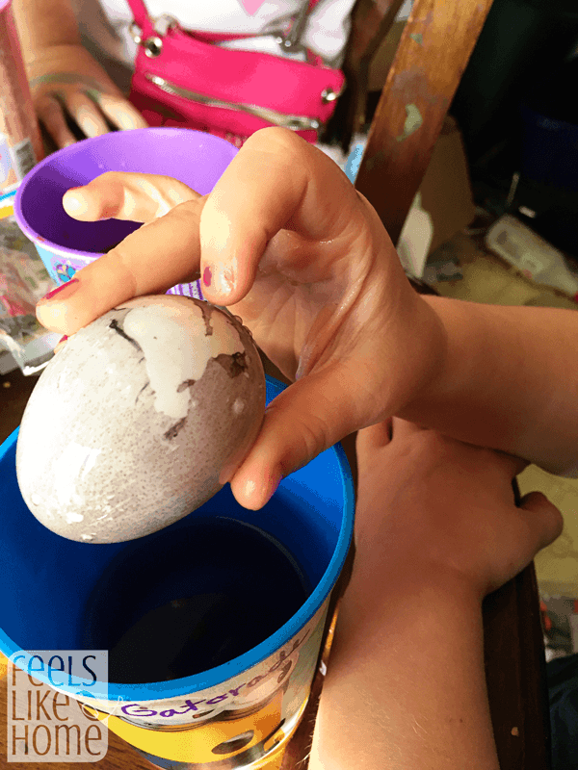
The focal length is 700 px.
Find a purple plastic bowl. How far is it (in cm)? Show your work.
Location: (90, 165)
Edge pixels: (24, 232), (219, 138)
Size in pixels = sqrt((219 - 24)^2 + (232 - 138)^2) = 216 px
Physical size: about 7.8 cm
Distance = focal length * physical size / size in pixels = 700 * 7.8 / 216 = 25.3 cm
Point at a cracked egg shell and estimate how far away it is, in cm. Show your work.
Location: (140, 420)
Edge pixels: (38, 518), (238, 321)
Size in pixels = sqrt((238 - 38)^2 + (518 - 321)^2) = 281 px
Physical size: about 6.1 cm
Distance = focal length * physical size / size in pixels = 700 * 6.1 / 281 = 15.2 cm
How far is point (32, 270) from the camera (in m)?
0.259
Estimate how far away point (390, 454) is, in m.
0.248
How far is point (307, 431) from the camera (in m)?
0.162
